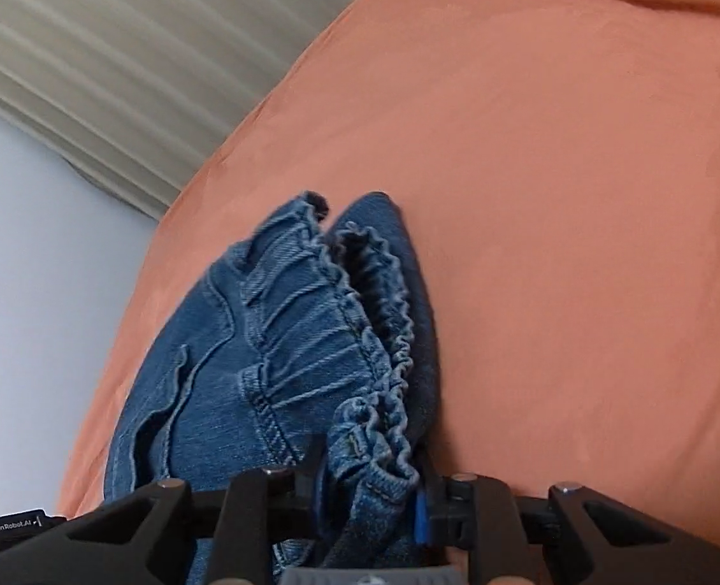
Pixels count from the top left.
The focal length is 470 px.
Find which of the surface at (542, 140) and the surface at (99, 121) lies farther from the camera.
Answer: surface at (99, 121)
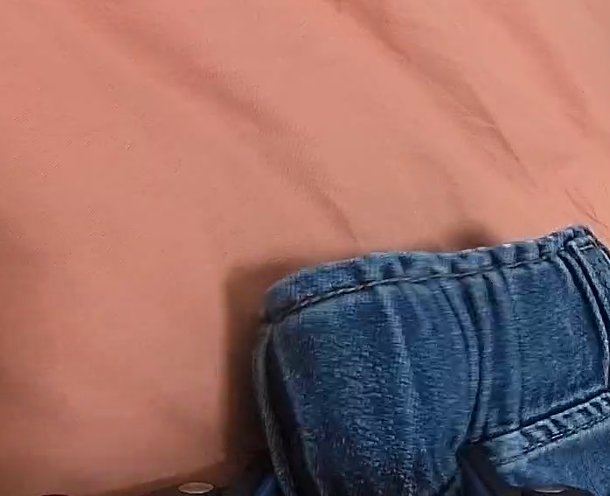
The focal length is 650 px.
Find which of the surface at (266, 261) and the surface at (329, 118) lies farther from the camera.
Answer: surface at (329, 118)
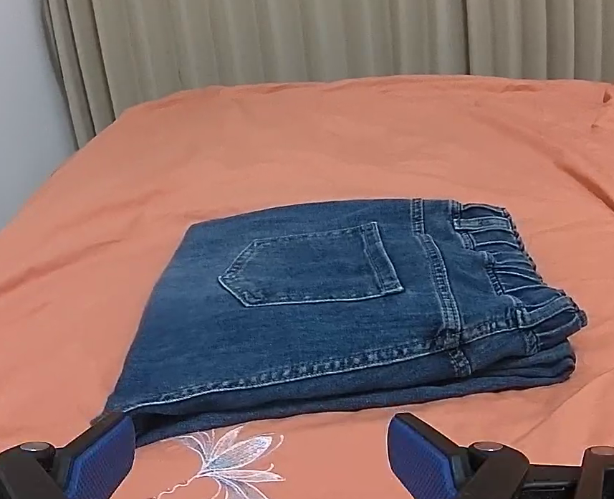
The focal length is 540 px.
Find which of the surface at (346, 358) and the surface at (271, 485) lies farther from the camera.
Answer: surface at (346, 358)
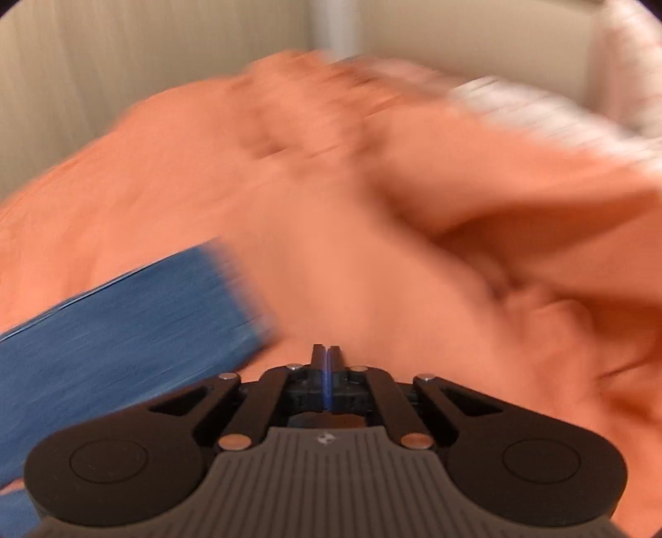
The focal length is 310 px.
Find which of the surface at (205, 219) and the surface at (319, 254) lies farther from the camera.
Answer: surface at (205, 219)
